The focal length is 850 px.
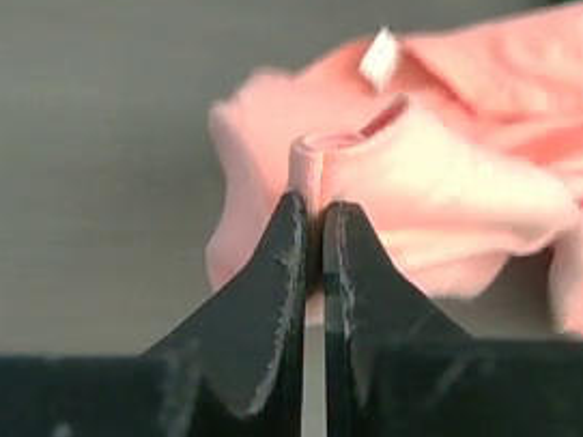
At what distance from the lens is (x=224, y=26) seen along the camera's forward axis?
63.1 centimetres

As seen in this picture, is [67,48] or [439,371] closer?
[439,371]

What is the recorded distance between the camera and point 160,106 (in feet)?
1.918

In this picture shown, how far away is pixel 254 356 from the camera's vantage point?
0.083m

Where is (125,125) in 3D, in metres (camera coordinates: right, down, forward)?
(-0.110, -0.063, 0.569)

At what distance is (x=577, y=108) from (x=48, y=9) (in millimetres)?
357

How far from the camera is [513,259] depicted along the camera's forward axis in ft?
2.149

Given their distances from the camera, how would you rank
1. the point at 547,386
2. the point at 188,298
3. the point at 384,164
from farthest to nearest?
1. the point at 188,298
2. the point at 384,164
3. the point at 547,386

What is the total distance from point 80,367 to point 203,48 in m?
0.598

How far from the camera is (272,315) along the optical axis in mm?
95

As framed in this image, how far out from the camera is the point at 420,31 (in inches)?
27.97

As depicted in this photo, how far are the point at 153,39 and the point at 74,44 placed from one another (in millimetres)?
57

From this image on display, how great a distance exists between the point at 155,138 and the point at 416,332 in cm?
50.1

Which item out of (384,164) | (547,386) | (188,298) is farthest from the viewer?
(188,298)

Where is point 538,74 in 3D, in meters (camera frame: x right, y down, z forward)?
(0.138, -0.080, 0.459)

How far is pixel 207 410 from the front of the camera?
0.041 metres

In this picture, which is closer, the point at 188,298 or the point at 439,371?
the point at 439,371

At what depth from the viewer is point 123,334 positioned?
0.519 metres

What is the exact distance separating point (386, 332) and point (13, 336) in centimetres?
44.1

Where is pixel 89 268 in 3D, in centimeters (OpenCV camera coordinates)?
(-12.2, 2.9, 52.5)

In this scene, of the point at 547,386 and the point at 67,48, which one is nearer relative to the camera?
the point at 547,386

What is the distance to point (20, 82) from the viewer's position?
55.0 centimetres

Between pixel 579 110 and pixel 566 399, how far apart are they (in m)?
0.460
